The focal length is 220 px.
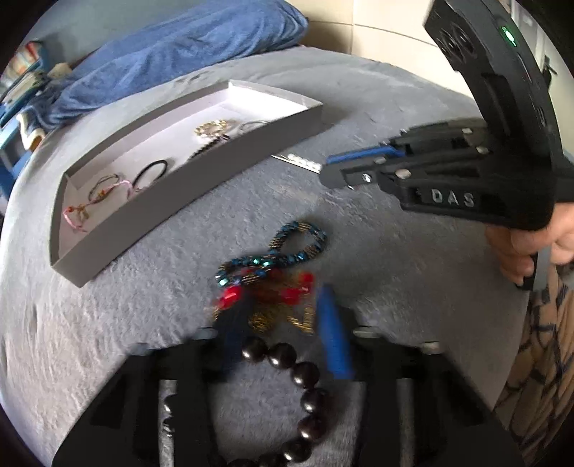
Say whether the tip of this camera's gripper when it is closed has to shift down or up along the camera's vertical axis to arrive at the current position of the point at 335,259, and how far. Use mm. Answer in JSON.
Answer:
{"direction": "up", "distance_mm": 21}

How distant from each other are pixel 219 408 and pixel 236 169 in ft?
0.58

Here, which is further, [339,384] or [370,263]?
[370,263]

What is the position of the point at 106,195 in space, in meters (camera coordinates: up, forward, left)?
(0.046, 0.182, 0.201)

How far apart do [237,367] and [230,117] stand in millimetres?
283

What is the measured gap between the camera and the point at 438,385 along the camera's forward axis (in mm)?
46

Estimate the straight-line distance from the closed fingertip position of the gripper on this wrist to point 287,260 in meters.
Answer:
0.02

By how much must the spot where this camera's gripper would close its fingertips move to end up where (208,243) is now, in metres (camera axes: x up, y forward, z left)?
(0.031, 0.015, 0.054)

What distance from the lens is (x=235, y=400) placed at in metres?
0.09

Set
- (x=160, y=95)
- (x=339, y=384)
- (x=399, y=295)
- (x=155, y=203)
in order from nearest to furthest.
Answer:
(x=339, y=384)
(x=399, y=295)
(x=155, y=203)
(x=160, y=95)

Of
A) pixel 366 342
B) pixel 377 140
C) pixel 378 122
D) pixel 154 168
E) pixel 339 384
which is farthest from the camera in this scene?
pixel 378 122

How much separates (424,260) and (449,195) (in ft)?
0.23

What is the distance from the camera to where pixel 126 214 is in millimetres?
125

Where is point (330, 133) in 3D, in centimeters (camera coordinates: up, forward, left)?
(11.9, 23.1, -5.0)

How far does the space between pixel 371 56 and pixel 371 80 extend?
105.8 centimetres

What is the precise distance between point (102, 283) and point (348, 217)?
19.9 cm

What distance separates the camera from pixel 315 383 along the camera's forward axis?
0.296 ft

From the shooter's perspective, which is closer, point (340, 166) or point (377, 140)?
point (340, 166)

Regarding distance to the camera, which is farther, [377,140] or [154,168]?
[377,140]

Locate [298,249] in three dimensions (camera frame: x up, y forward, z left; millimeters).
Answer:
(-8, 140, -7)

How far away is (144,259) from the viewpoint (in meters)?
0.14

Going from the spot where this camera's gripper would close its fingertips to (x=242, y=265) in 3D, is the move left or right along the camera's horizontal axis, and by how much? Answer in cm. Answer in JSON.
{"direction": "left", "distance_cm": 2.7}

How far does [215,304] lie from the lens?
0.396 ft

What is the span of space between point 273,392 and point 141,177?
23.1cm

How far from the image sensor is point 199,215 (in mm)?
161

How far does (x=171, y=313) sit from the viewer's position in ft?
0.38

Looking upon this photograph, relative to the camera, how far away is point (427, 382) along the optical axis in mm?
49
